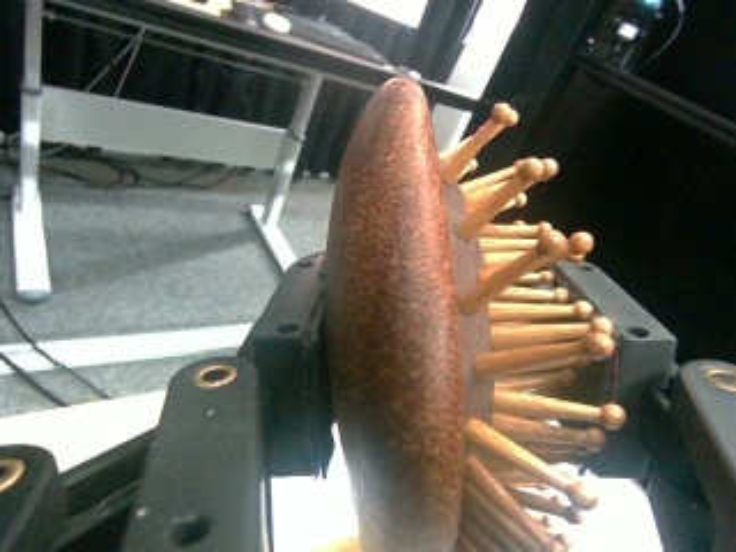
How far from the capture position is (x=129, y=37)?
5.067 feet

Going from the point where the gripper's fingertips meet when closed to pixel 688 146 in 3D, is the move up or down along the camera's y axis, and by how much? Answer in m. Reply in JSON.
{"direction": "up", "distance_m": 0.300}

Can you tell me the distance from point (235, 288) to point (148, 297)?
25.5 cm

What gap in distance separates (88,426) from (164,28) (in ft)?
2.265

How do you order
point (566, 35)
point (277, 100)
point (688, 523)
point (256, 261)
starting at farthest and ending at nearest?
point (277, 100) → point (256, 261) → point (566, 35) → point (688, 523)

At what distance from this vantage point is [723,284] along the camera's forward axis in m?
1.001

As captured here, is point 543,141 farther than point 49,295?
Yes

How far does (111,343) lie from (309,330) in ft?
4.330

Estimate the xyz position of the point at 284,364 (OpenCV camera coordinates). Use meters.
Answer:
(-0.013, 0.014, 0.080)

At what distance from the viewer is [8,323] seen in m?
1.208

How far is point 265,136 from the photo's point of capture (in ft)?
5.458

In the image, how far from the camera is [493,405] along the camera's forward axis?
85 mm

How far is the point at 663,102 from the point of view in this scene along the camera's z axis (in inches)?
43.46

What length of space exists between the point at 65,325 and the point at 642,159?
1.456 metres

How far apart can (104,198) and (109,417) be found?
150.0 centimetres

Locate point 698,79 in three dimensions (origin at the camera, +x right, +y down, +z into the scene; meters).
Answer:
(0.742, -0.442, 1.078)

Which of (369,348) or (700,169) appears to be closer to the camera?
(369,348)

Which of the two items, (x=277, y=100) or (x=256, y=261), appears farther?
(x=277, y=100)

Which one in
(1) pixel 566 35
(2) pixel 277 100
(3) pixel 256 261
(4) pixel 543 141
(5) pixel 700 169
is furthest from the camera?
(2) pixel 277 100

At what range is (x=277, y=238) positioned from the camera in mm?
1793

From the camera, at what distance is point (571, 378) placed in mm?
86

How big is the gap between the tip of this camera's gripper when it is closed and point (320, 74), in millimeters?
1024

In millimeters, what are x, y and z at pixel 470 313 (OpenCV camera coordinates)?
(18, 7, 85)

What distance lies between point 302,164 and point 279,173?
602 millimetres

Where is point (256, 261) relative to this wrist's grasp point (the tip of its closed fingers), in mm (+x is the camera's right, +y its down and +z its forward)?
(-391, -58, 1602)

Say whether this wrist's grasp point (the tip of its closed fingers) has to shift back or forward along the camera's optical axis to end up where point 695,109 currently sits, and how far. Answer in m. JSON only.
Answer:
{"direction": "forward", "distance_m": 0.940}

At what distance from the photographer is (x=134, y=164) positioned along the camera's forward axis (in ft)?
6.378
